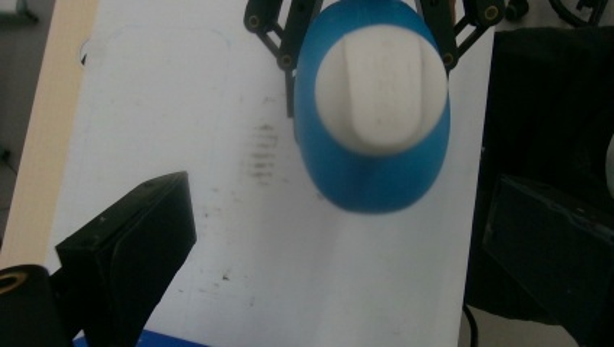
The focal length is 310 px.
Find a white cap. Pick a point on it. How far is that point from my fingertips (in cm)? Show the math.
Where the fingertips would meet: pixel (335, 191), depth ≈ 11.2 cm
White cap: pixel (380, 78), depth ≈ 7.5 cm
Forward = object depth - fingertip depth = 7.5 - 11.2 = -3.7 cm
Right of the fingertips ≈ 0.7 cm
Down from the fingertips ≈ -2.9 cm
Total distance = √(forward² + right² + down²) = √((-3.7)² + 0.7² + (-2.9)²) = 4.8 cm
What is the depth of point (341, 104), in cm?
7.9
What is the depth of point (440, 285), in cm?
32.3
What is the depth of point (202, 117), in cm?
38.3
